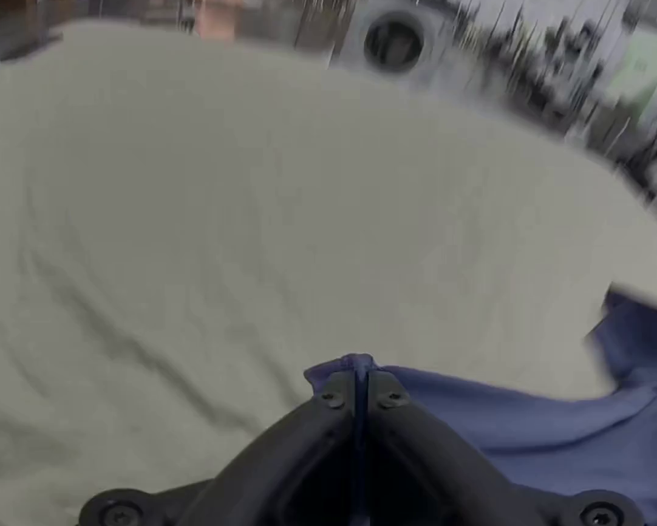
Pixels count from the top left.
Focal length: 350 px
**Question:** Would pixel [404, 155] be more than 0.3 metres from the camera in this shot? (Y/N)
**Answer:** Y

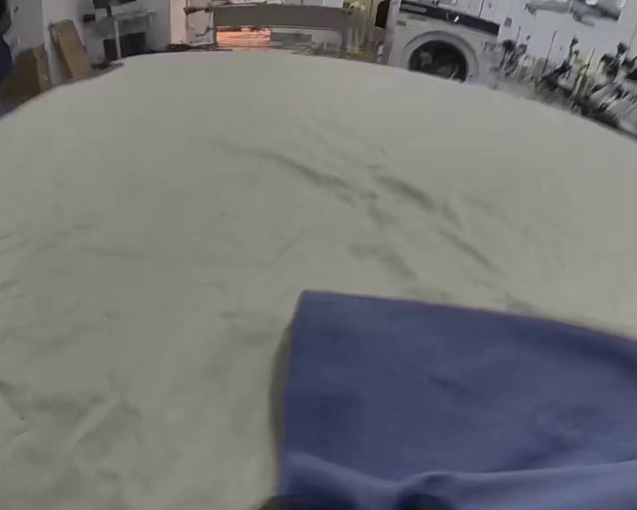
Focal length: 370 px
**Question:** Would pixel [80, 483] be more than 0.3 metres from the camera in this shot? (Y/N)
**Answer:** N

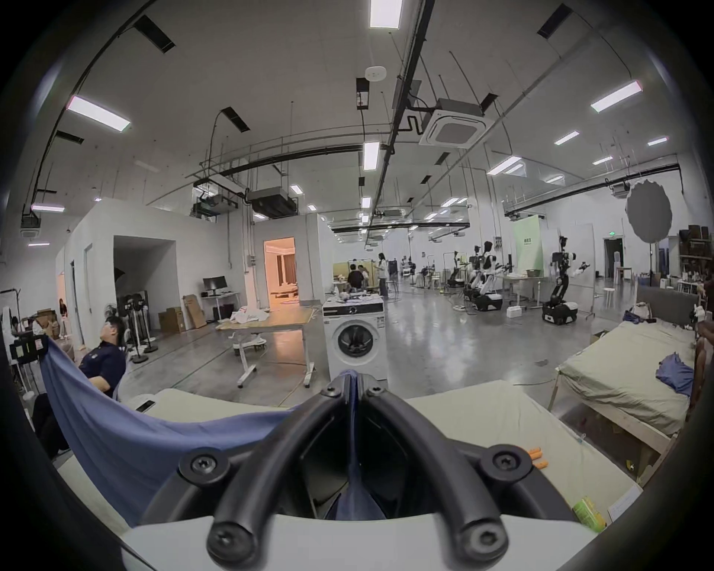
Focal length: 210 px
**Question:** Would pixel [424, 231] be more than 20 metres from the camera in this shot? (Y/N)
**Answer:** N

